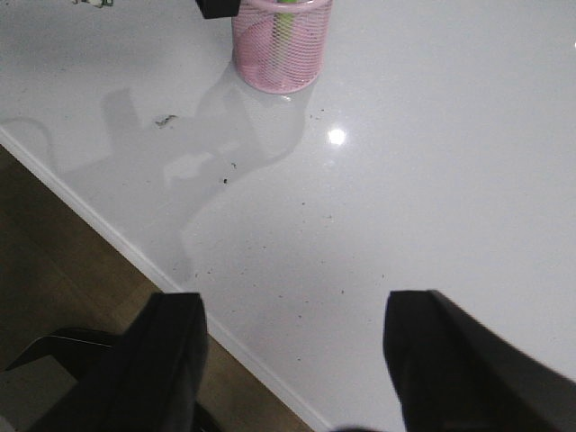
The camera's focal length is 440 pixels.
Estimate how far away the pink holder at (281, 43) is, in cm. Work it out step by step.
True size ~ 7.4 cm
Opposite edges: (233, 47), (323, 47)
Apparent size = 323 - 233 = 90 px
Depth = focal length * true size / apparent size = 440 * 7.4 / 90 = 36.2 cm
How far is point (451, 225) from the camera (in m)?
0.355
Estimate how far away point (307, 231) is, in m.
0.345
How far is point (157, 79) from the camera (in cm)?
39.0
